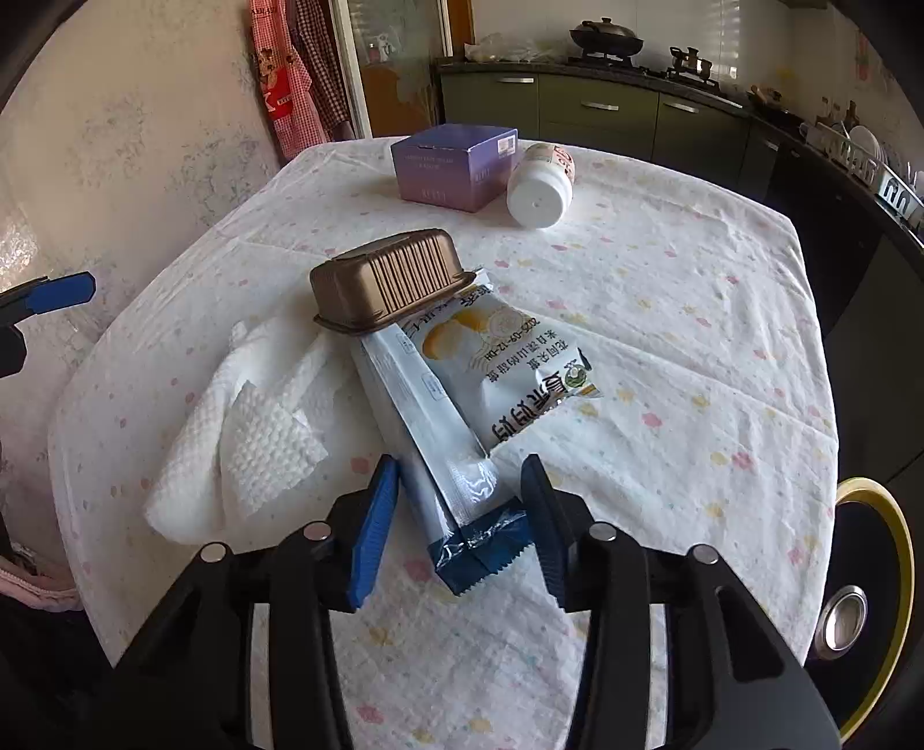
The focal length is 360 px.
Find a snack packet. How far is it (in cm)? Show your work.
Position in the image: (502, 363)
Edge pixels: (448, 395), (552, 324)
Size in the image = √((552 − 448)² + (395 − 324)²) = 126 px
True size ≈ 4.9 cm
Depth = focal length × true size / size in the image = 360 × 4.9 / 126 = 14.0 cm
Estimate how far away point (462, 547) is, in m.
0.10
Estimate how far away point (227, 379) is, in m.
0.13
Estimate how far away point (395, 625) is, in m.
0.10
